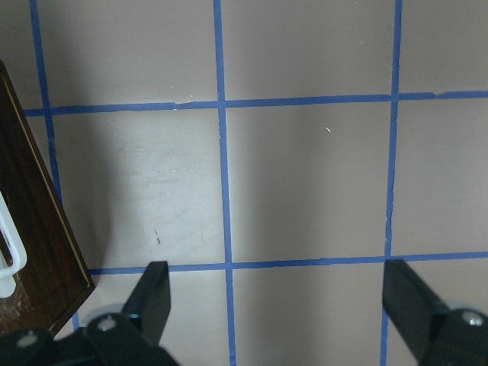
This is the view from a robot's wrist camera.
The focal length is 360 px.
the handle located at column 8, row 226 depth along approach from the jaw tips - 6.9 in.
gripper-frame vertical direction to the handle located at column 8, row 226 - Down.
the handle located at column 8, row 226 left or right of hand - Left.
